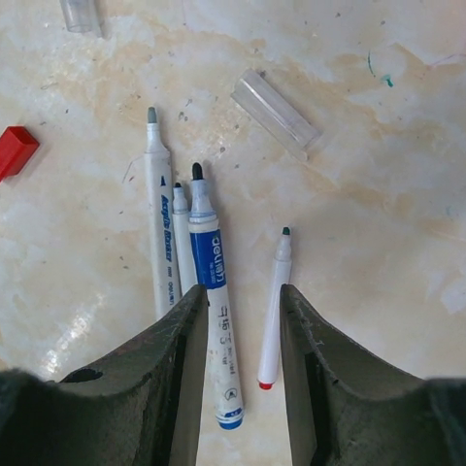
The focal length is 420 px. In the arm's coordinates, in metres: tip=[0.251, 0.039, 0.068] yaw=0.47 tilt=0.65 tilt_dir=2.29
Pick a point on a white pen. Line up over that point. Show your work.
White pen: pixel (282, 262)
Spot straight below the gripper: (268, 249)
Gap right in the picture: about 0.008 m
Gap up in the picture: about -0.004 m
Picture right, in the arm's axes = (cos(yaw), sin(yaw)) = (cos(0.47), sin(0.47)) = (0.892, 0.453)
Picture up, in the arm's axes = (-sin(yaw), cos(yaw)) = (-0.453, 0.892)
Move = gap right * picture right + gap up * picture up = 0.008 * (0.892, 0.453) + (-0.004) * (-0.453, 0.892) = (0.009, 0.000) m
Goal = tip + move = (0.251, 0.039) + (0.009, 0.000) = (0.260, 0.039) m
Distance to move = sqrt(0.009^2 + 0.000^2) = 0.009 m
Lined up before the move (within 0.02 m)? 0.009 < 0.02, so yes
